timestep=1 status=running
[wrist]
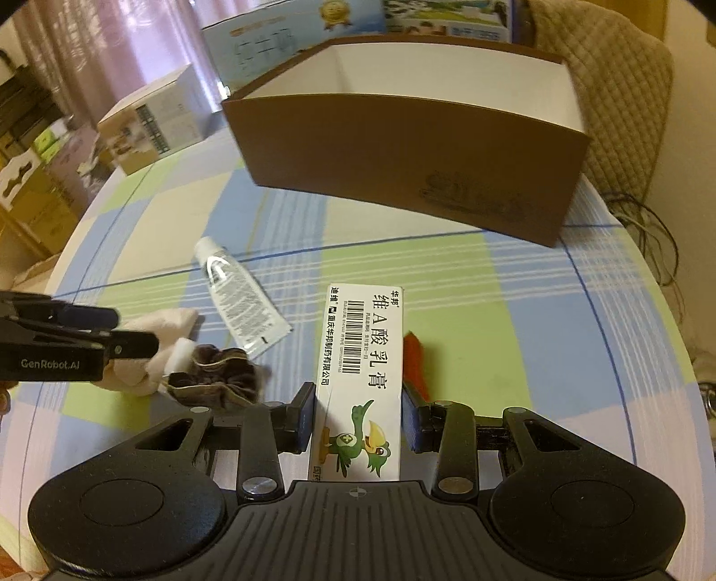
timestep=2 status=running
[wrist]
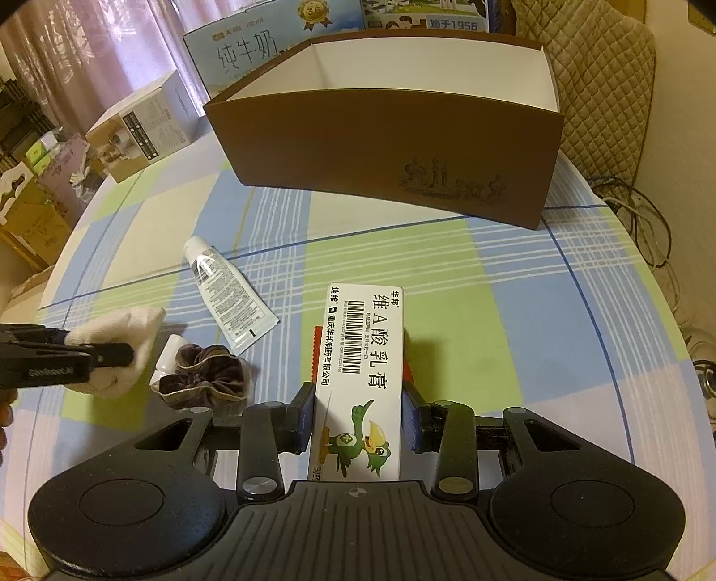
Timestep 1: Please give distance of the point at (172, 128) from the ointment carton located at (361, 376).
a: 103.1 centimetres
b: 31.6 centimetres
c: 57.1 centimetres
c
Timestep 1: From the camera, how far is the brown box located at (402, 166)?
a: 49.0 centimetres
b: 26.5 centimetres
b
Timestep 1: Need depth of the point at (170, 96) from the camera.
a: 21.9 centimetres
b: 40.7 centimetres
b
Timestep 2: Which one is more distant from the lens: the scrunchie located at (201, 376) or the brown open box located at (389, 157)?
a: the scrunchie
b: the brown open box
b
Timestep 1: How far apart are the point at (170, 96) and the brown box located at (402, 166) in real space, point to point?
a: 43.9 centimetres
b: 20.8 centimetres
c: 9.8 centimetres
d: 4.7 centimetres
a
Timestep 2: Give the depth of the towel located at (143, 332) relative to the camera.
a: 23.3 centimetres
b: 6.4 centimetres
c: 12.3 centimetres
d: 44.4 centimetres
a
